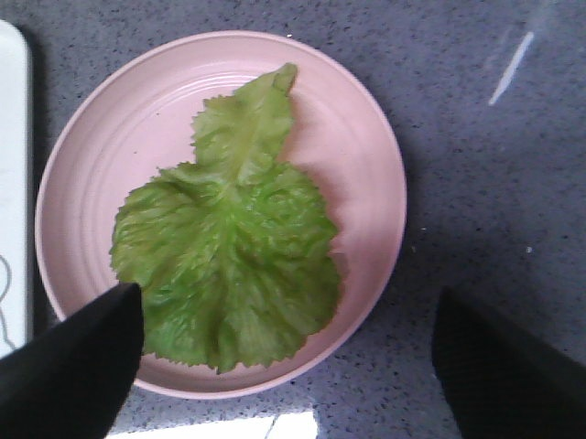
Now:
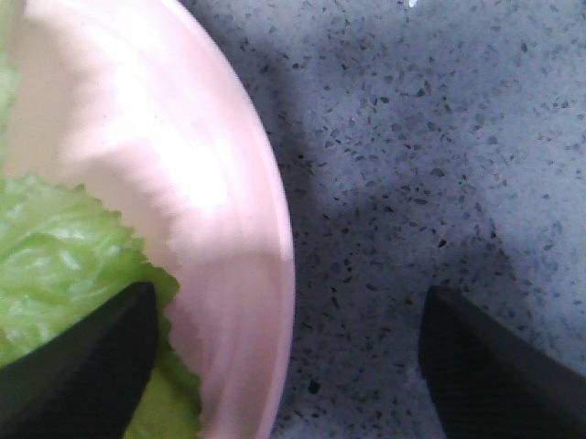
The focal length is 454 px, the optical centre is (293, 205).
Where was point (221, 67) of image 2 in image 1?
[385, 131]
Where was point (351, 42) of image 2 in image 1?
[448, 130]
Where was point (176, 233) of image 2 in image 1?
[341, 206]
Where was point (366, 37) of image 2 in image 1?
[457, 129]
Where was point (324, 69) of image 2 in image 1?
[431, 141]
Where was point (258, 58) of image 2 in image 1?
[397, 130]
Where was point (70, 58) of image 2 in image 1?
[306, 115]
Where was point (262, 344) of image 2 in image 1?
[380, 265]
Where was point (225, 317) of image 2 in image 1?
[361, 252]
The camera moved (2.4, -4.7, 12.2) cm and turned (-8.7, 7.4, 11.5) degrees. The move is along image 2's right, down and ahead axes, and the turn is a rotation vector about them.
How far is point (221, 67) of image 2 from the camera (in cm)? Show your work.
In image 1: (385, 131)
Lens distortion: small
Corrected for the turn = (385, 131) rotated by (8.7, -7.4, -11.5) degrees = (304, 48)
Disparity in x = 304 - 221 = 83 px
Pixels from centre = 304 - 293 = 11 px
Depth = (focal length · move right - pixels from centre · move ahead) / disparity = (454 · 2.4 - 11 · 12.2) / 83 = (1089.6 - 134.2) / 83 = 955.4 / 83 = 11.5 cm
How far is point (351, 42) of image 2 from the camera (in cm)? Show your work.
In image 1: (448, 130)
Lens distortion: small
Corrected for the turn = (448, 130) rotated by (8.7, -7.4, -11.5) degrees = (365, 37)
Disparity in x = 365 - 351 = 14 px
Pixels from centre = 365 - 293 = 72 px
Depth = (focal length · move right - pixels from centre · move ahead) / disparity = (454 · 2.4 - 72 · 12.2) / 14 = (1089.6 - 878.4) / 14 = 211.2 / 14 = 15.1 cm
